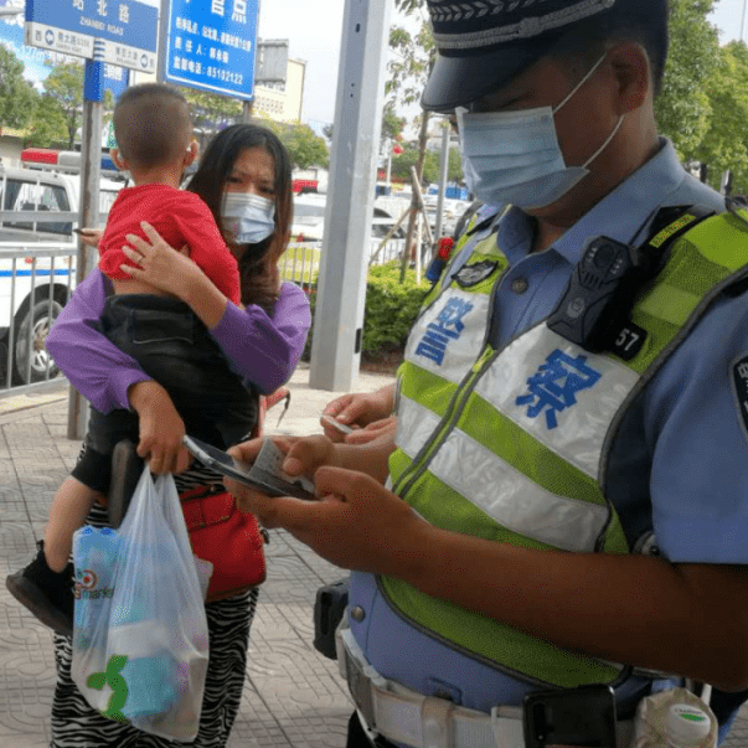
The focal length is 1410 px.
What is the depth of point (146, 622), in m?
1.792
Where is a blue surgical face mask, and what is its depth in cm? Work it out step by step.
Pixel: (520, 154)
Edge pixels: (463, 164), (615, 135)
Apparent size = √((615 − 463)² + (164 − 135)²) = 155 px
Actual size ≈ 14.6 cm
Distance from the camera = focal length × actual size / apparent size = 1410 × 14.6 / 155 = 132.8 cm
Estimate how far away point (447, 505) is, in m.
1.285
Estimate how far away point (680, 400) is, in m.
1.142
